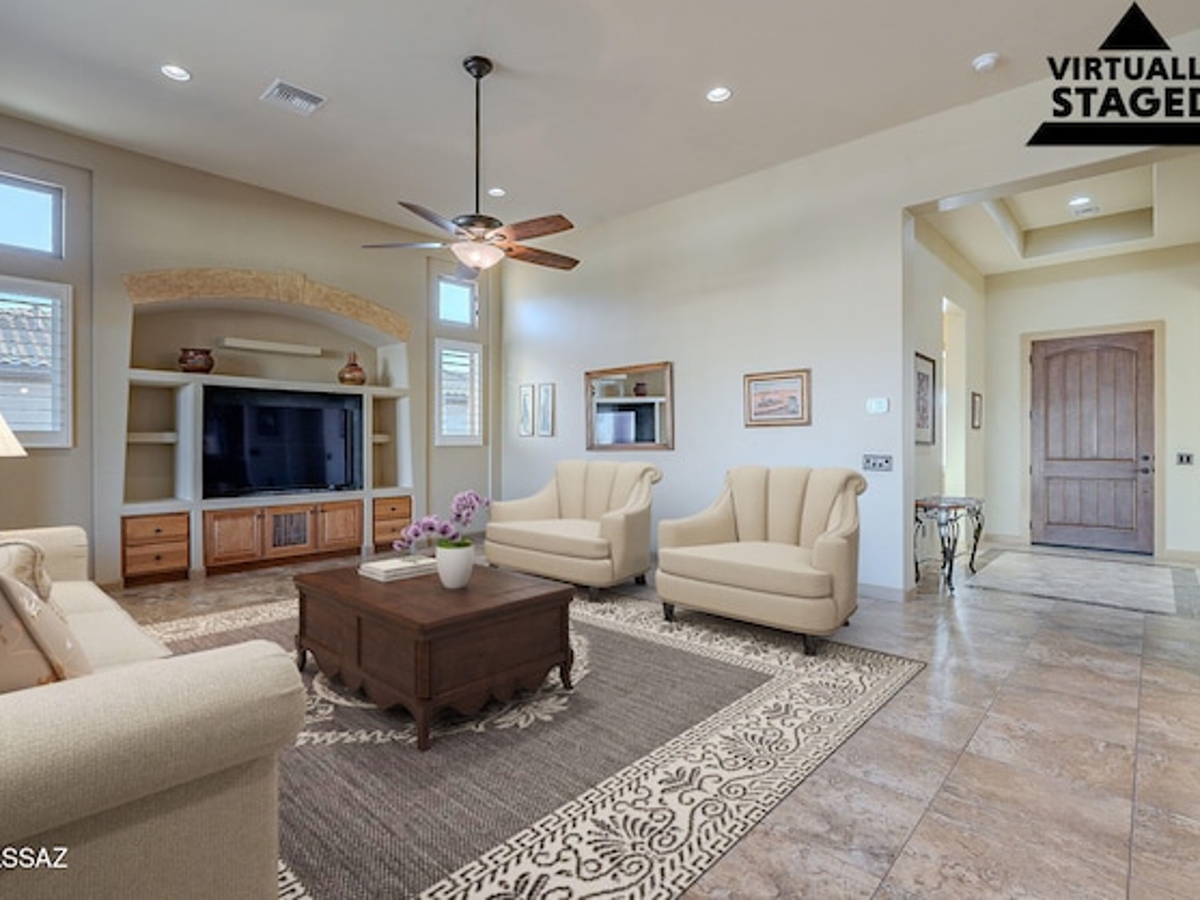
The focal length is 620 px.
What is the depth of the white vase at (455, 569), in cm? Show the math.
Endpoints: (454, 545), (454, 590)
True size ≈ 20.0 cm
Size in the image = 590 - 545 = 45 px
Depth = focal length * true size / size in the image = 620 * 20.0 / 45 = 275.6 cm
